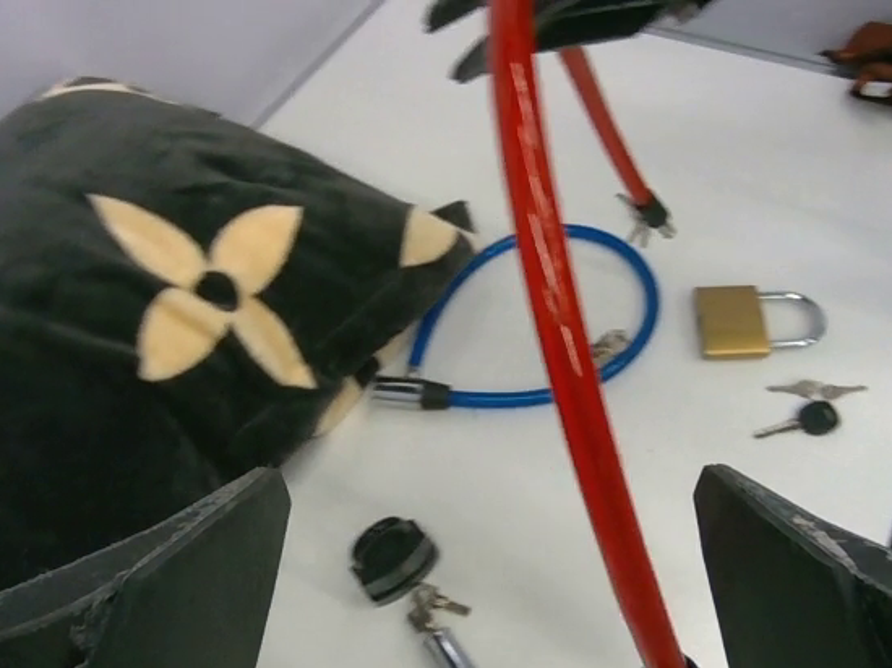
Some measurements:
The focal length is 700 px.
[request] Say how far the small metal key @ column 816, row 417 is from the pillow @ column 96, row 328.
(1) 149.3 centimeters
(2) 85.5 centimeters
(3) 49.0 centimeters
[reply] (3) 49.0 centimeters
